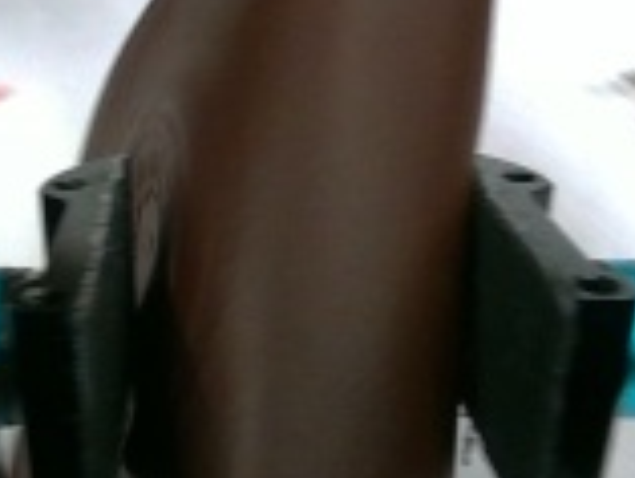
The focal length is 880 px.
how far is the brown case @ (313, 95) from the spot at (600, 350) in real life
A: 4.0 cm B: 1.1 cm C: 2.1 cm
A
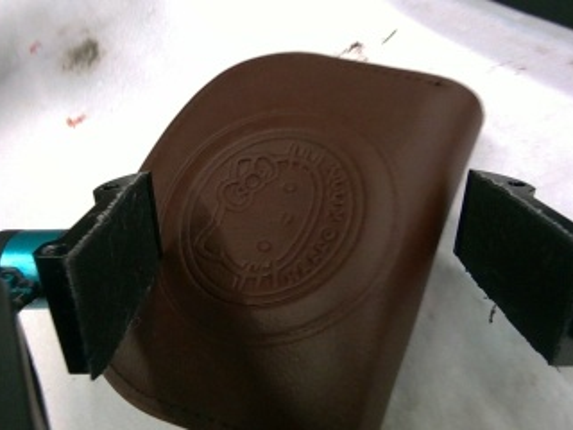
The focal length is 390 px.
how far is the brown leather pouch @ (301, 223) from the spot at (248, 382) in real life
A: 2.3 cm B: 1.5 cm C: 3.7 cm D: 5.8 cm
C
